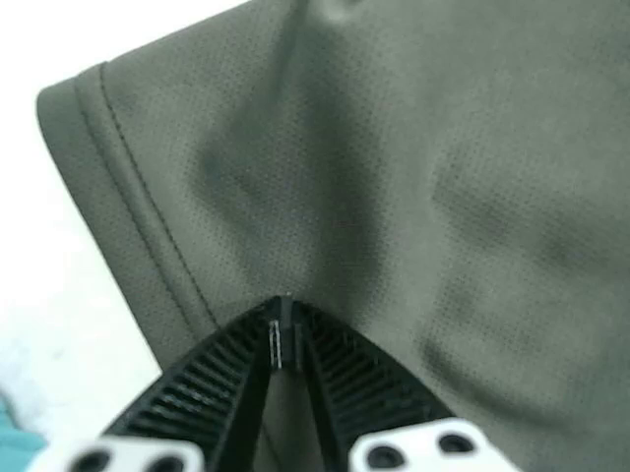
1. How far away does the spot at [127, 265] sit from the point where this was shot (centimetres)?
12.7 cm or so.
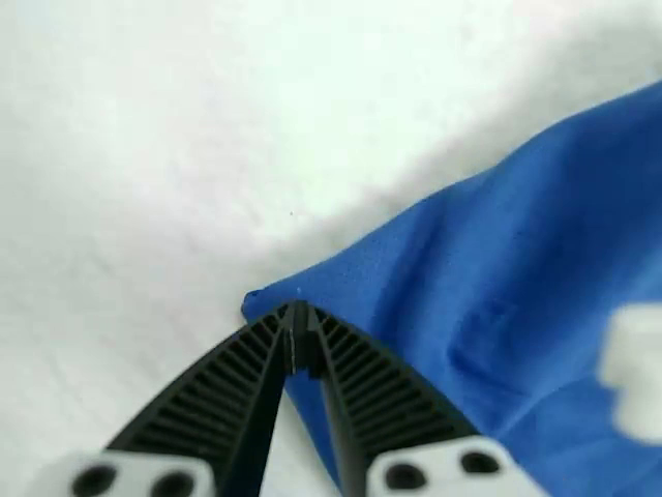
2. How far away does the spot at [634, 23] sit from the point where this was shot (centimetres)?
12.9 cm or so.
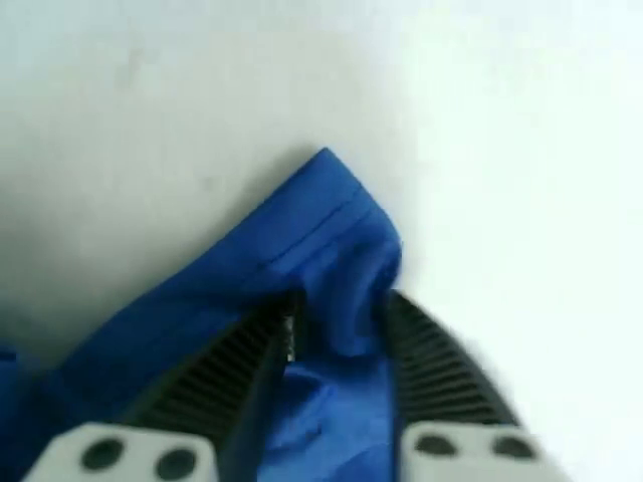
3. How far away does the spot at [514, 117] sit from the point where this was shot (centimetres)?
10.7 cm or so.
